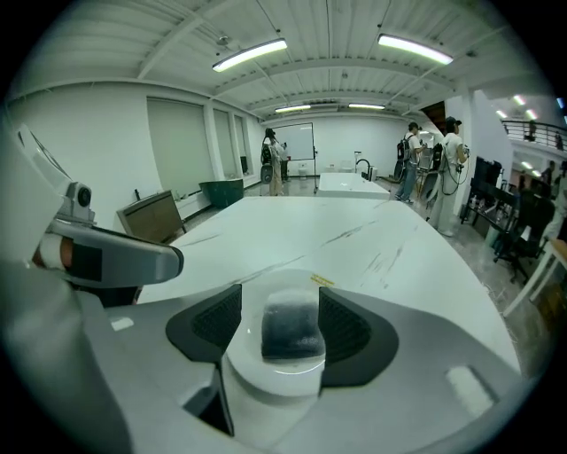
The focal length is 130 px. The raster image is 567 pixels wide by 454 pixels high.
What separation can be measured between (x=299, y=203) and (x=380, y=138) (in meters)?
5.945

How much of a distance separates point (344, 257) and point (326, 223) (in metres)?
0.134

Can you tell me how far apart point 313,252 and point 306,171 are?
209.40 inches

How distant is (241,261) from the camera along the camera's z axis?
9.63 inches

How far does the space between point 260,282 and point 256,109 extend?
5.265 metres

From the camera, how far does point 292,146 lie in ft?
10.316

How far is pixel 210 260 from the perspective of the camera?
249 millimetres

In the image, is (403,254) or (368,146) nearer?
(403,254)

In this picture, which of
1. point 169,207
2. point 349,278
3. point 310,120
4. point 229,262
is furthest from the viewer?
point 310,120

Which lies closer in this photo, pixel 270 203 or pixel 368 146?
pixel 270 203

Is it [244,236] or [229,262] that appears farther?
[244,236]

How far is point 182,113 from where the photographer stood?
2052mm

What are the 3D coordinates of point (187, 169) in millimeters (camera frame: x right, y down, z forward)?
(-2121, -1178, 2523)

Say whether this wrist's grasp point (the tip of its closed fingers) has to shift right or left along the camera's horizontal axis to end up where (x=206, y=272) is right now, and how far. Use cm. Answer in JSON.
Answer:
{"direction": "left", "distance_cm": 13.1}

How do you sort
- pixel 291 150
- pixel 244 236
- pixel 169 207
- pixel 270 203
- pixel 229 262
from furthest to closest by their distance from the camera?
pixel 291 150 → pixel 169 207 → pixel 270 203 → pixel 244 236 → pixel 229 262

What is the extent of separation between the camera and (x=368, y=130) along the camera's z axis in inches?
155.10

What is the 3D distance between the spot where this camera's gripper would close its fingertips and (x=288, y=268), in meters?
0.117

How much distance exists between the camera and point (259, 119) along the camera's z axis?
4535mm

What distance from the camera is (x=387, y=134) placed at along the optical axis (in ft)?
12.362

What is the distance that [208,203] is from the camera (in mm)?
3105

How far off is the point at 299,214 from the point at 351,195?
3.678 ft

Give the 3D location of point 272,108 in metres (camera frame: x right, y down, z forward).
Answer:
(-0.344, -4.085, 3.951)

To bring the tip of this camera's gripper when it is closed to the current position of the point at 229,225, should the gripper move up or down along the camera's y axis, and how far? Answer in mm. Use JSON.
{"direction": "up", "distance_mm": 43}

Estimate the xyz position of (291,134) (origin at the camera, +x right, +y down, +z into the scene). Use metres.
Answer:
(0.226, -2.205, 2.998)

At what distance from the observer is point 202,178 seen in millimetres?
2961

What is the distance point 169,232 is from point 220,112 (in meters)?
3.584

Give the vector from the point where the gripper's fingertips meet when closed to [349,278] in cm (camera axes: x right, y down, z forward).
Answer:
(11.1, 3.4, 7.8)
